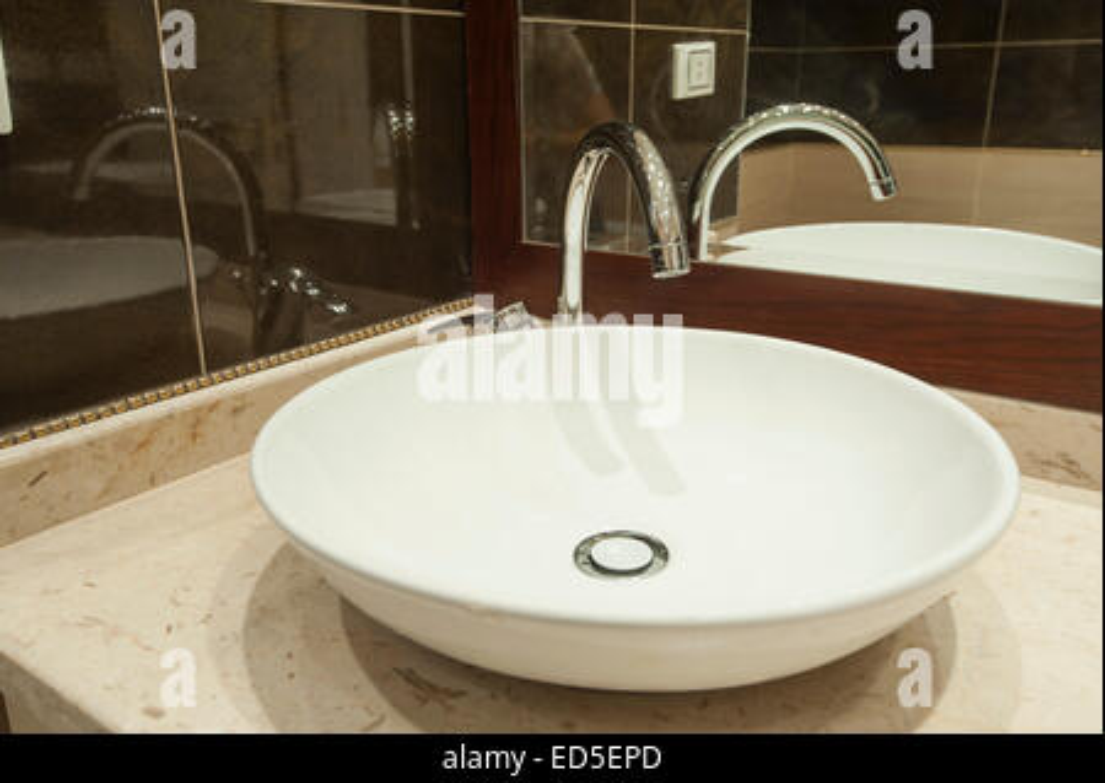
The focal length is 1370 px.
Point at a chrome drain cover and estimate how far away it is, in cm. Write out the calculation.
Pixel: (620, 555)
Opposite edges: (575, 555), (666, 553)
Apparent size = √((666 − 575)² + (555 − 553)²) = 91 px
Physical size ≈ 5.7 cm
Distance = focal length × physical size / apparent size = 1370 × 5.7 / 91 = 85.8 cm
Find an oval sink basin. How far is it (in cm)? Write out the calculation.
Pixel: (637, 504)
Opposite edges: (261, 489), (1012, 511)
Apparent size = √((1012 − 261)² + (511 − 489)²) = 751 px
Physical size ≈ 46.6 cm
Distance = focal length × physical size / apparent size = 1370 × 46.6 / 751 = 85.0 cm
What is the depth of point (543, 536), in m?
0.876
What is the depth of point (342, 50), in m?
1.006
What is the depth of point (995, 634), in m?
0.758
